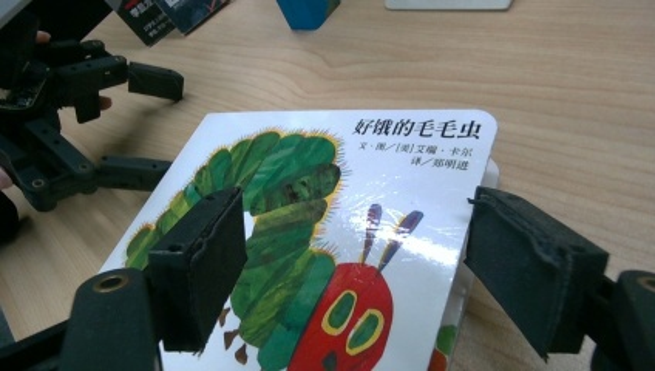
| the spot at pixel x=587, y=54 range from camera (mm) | 155 |
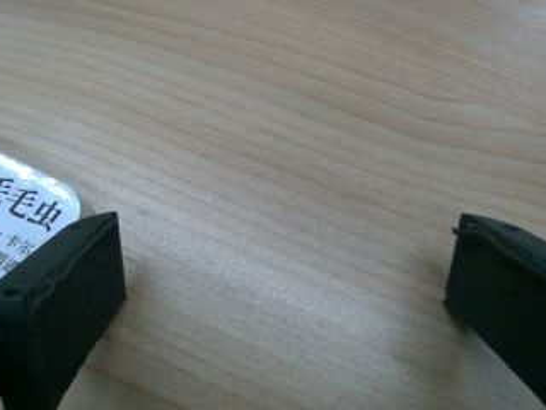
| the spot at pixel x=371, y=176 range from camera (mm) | 114 |
